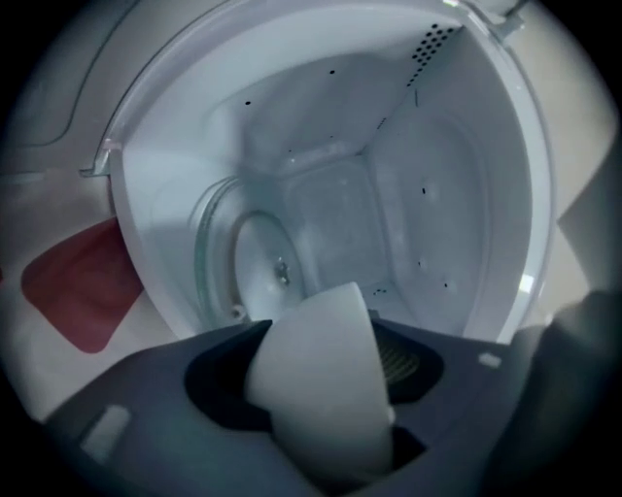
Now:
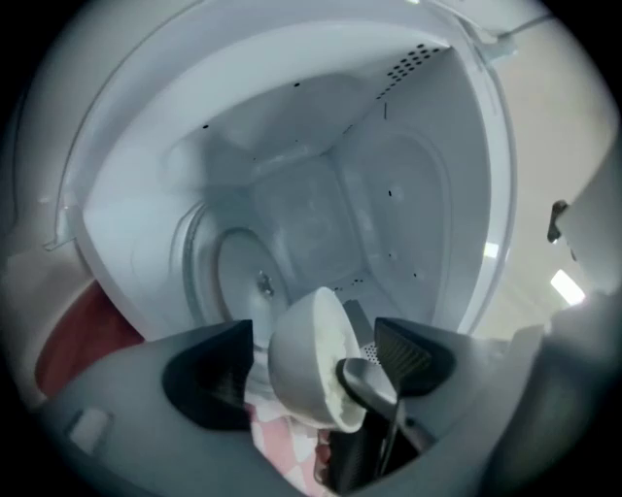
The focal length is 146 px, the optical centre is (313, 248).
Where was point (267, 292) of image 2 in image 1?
[283, 280]
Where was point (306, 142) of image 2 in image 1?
[341, 137]
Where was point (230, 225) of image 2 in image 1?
[257, 208]
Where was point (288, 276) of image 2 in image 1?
[308, 274]
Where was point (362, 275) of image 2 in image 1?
[385, 285]
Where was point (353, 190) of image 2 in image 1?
[385, 192]
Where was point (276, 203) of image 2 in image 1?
[306, 198]
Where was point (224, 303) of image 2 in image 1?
[235, 275]
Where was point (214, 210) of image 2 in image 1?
[243, 188]
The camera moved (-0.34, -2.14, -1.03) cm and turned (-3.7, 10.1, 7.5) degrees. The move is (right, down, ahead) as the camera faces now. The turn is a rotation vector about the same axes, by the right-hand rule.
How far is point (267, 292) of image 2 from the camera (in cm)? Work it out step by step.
Match in image 1: (283, 280)
Lens distortion: small
Corrected for the turn = (283, 280) rotated by (3.7, -10.1, -7.5) degrees = (260, 277)
Shift in y = 277 - 292 = -15 px
Pixels from centre = 277 - 248 = 29 px
Depth = (focal length · move down - pixels from centre · move ahead) / shift = (146 · (-2.14) - 29 · (-1.03)) / (-15) = (-312.44 - (-29.87)) / (-15) = -282.57 / (-15) = 18.8 cm
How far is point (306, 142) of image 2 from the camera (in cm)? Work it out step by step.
Match in image 1: (341, 137)
Lens distortion: too large to triangulate
Depth ≈ 18.3 cm
